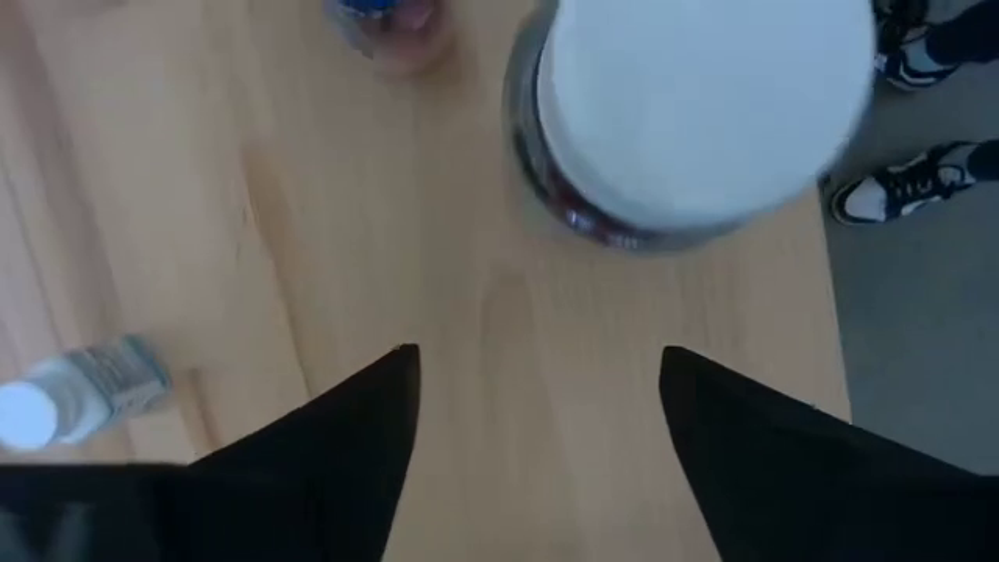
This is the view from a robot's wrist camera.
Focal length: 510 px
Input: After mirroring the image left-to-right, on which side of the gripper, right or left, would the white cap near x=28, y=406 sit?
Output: right
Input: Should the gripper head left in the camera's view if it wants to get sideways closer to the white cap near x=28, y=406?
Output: yes
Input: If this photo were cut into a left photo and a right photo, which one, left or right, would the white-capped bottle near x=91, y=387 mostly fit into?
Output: left
